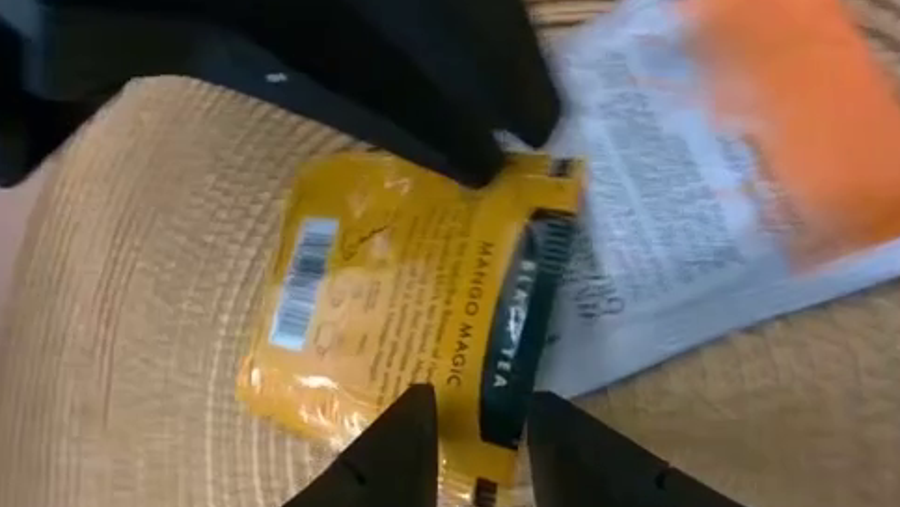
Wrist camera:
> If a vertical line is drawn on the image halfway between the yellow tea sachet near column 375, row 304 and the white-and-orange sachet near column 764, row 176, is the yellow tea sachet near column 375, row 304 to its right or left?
Left.
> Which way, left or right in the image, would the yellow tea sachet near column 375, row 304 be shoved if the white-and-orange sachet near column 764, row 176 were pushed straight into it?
Left.
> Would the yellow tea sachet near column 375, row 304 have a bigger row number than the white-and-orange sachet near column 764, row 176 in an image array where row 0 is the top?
Yes.
